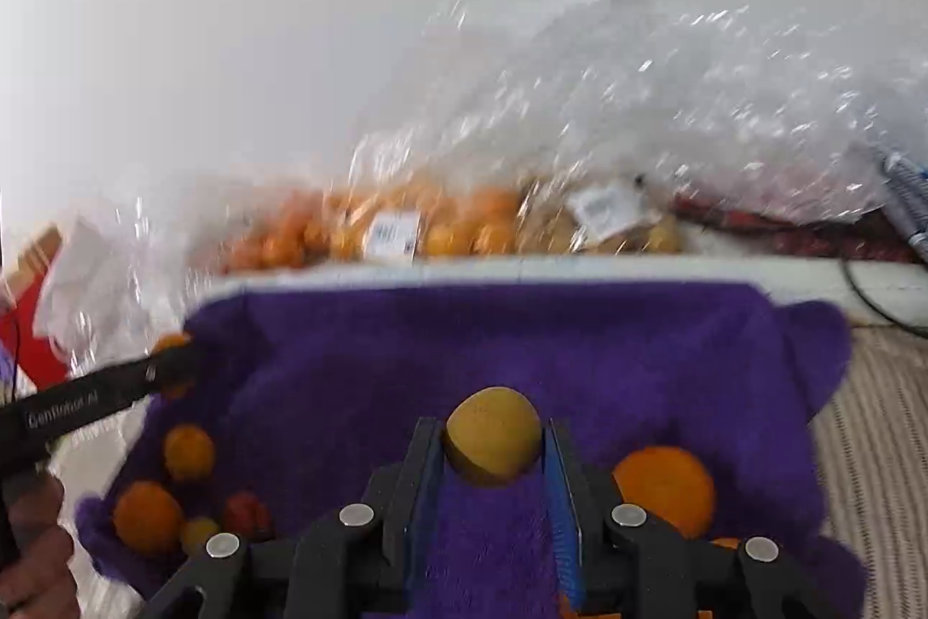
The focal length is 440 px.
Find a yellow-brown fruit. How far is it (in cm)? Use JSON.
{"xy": [494, 435], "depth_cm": 10.9}
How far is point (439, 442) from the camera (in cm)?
11.1
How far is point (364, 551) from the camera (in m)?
0.072
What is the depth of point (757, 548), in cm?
6.4
